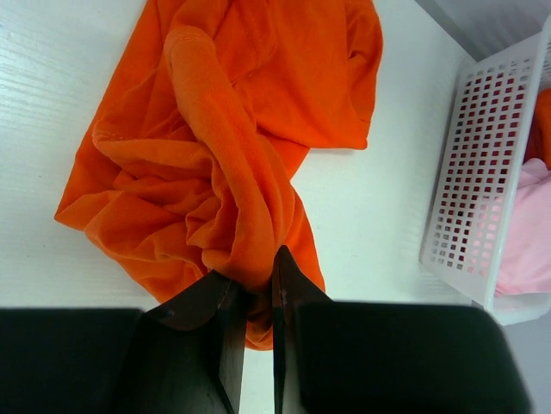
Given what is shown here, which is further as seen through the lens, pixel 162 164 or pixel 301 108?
pixel 301 108

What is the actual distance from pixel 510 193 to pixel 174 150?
348 millimetres

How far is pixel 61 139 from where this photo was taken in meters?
0.193

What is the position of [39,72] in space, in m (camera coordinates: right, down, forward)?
(-0.128, -0.077, 0.183)

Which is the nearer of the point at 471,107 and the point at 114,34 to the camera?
the point at 114,34

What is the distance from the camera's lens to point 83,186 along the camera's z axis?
19.4 cm

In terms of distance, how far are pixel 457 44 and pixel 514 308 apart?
350mm

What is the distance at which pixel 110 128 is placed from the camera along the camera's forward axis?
0.197m

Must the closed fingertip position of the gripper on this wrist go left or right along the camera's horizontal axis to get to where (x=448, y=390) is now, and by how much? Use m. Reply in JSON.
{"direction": "right", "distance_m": 0.021}

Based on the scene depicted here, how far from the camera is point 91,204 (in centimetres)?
19.0

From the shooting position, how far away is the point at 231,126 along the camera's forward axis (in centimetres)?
12.5

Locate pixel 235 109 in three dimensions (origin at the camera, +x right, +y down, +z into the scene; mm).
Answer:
(-14, -39, 128)

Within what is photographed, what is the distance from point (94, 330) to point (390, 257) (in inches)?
16.32

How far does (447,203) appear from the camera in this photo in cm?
42.2

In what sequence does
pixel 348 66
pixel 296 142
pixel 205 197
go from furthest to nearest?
1. pixel 348 66
2. pixel 296 142
3. pixel 205 197

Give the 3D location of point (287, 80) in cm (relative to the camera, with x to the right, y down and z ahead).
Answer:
(1.2, -10.1, 25.6)

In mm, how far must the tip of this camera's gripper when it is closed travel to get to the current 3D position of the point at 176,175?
63

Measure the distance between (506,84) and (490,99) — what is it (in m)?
0.021

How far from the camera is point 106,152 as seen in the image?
18.2 centimetres

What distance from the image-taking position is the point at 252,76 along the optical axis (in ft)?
0.794

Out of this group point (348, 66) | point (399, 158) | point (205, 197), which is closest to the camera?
point (205, 197)

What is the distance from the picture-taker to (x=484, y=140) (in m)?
0.391

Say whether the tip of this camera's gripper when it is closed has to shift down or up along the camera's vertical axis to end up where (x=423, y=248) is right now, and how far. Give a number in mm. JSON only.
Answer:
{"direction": "down", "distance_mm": 32}

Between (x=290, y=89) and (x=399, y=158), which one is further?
(x=399, y=158)

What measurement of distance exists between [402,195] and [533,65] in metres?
0.188

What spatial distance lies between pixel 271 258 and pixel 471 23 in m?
0.504

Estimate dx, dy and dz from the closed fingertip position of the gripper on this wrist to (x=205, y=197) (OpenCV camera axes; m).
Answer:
(-0.027, -0.024, 0.015)
